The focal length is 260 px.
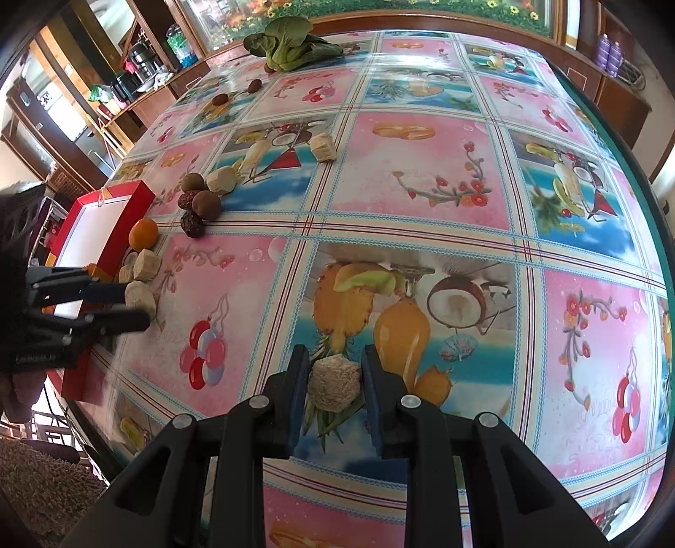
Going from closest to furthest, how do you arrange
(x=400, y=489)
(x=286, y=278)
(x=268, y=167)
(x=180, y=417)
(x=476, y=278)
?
1. (x=180, y=417)
2. (x=400, y=489)
3. (x=476, y=278)
4. (x=286, y=278)
5. (x=268, y=167)

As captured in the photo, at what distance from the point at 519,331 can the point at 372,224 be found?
0.107m

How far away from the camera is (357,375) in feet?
0.361

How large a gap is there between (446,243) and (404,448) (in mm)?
115

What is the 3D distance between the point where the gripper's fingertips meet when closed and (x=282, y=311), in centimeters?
4.1

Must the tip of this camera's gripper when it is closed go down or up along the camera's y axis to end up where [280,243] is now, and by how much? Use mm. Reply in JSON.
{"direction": "up", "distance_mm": 64}

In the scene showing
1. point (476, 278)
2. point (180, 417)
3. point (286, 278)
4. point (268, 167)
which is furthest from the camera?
point (268, 167)

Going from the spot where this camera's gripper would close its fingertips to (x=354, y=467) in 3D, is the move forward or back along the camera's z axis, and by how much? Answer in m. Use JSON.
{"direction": "back", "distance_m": 0.027}

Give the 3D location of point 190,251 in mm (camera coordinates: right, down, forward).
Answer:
(-115, -27, 185)

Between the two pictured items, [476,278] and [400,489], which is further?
[476,278]

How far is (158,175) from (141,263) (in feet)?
0.547

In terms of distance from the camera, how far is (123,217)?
203mm

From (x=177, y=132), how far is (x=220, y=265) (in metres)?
0.324

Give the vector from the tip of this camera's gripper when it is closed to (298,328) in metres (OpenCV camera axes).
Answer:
(-0.021, -0.013, 0.011)

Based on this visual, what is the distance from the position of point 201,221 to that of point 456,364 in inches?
7.93

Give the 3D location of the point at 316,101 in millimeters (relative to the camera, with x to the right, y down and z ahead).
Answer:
(-21, -205, 238)

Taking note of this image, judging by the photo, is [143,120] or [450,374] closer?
[450,374]

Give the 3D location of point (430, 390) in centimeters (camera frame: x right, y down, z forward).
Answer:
(4.6, 5.0, 11.2)

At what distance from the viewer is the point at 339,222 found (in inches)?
6.41

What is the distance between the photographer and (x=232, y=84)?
349 millimetres

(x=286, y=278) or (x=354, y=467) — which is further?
(x=286, y=278)

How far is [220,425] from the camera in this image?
69 mm

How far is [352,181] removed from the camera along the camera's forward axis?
0.575ft

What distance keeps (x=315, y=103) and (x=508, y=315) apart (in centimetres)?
27.4

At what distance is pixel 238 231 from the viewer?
0.590 feet

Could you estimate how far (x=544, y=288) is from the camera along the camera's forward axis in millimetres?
116

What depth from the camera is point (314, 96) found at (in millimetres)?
246
